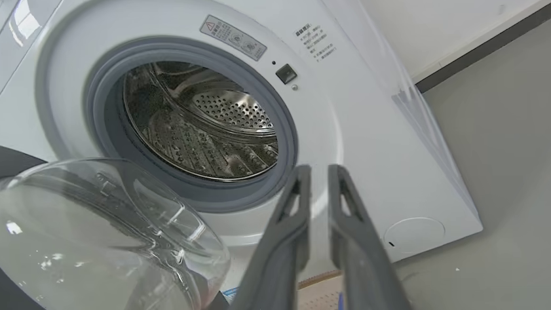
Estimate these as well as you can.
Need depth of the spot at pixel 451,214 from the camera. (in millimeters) 541 mm
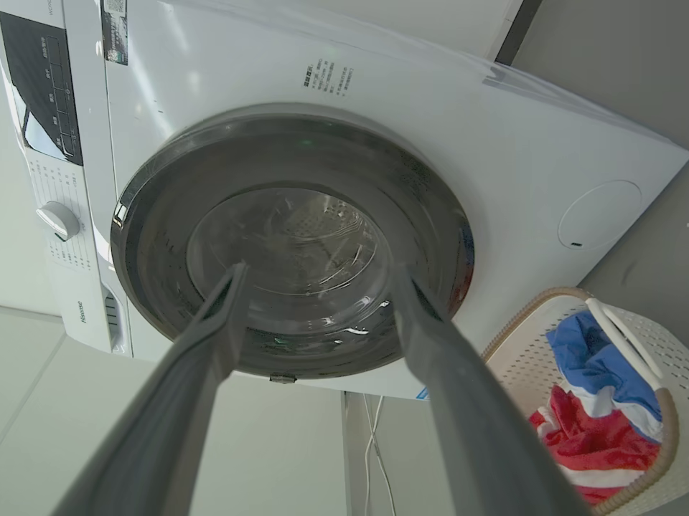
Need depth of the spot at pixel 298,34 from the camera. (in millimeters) 334 mm
